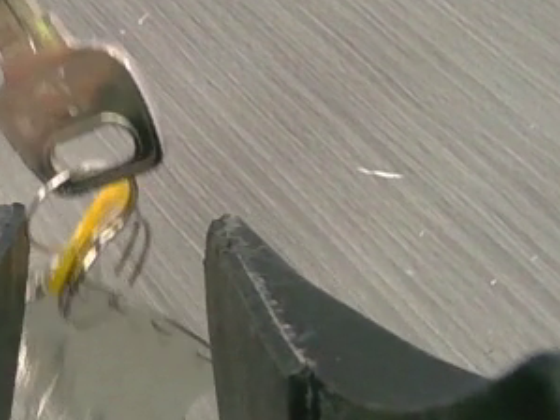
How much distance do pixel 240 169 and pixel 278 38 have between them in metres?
0.102

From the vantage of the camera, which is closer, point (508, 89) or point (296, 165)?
point (296, 165)

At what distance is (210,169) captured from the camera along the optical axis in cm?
47.9

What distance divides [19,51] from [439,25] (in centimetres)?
46.5

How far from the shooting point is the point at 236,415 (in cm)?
10.9

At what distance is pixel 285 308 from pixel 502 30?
0.476m

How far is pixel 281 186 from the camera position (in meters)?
0.477

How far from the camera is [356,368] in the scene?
0.081 metres

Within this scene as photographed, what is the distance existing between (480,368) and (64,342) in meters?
0.211

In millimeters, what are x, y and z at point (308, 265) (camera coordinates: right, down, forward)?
(13, 29, 455)

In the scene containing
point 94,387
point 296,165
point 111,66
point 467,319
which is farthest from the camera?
point 296,165

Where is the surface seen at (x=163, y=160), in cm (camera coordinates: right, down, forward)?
(-7.0, -3.0, 48.0)

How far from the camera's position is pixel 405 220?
472mm

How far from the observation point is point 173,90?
19.86 inches

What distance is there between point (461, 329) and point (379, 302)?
0.138 ft

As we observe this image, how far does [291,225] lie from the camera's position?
18.35 inches

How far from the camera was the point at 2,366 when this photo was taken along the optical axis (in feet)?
0.395

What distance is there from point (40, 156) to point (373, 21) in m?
0.450

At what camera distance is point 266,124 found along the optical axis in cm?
49.7

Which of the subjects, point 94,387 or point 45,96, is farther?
point 94,387

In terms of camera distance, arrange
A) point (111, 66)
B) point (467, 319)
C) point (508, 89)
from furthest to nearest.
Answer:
point (508, 89) > point (467, 319) > point (111, 66)

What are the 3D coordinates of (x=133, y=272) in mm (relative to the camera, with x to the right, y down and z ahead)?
(-81, 35, 447)
